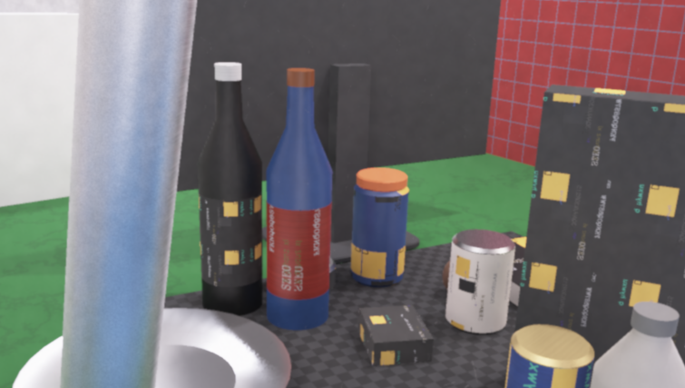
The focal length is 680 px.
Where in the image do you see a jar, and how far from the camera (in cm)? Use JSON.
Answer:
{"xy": [379, 227], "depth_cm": 89.0}

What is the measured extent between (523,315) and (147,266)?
45.7 centimetres

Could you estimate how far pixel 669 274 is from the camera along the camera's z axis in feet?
1.95

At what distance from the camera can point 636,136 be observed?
57.5 cm

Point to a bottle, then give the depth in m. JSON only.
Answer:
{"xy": [298, 215], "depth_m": 0.760}

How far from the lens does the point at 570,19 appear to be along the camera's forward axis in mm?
1447

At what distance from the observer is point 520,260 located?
3.124ft

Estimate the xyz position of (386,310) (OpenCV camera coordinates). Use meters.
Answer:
(0.052, 0.137, 0.796)

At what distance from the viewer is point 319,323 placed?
81.5cm

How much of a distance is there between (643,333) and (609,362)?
0.04 metres

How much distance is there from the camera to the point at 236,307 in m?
0.83

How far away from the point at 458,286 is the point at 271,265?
222mm

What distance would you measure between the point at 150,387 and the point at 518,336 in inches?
13.14

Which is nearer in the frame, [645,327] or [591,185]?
[645,327]

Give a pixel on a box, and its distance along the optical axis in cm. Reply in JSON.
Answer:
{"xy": [395, 335], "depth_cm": 73.9}

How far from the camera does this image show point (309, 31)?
3.145ft

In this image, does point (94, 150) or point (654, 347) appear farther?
point (654, 347)

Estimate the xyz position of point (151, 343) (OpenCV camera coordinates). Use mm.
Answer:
(-88, 69, 312)

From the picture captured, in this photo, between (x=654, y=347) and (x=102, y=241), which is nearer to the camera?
(x=102, y=241)

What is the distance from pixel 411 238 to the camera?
3.536 ft
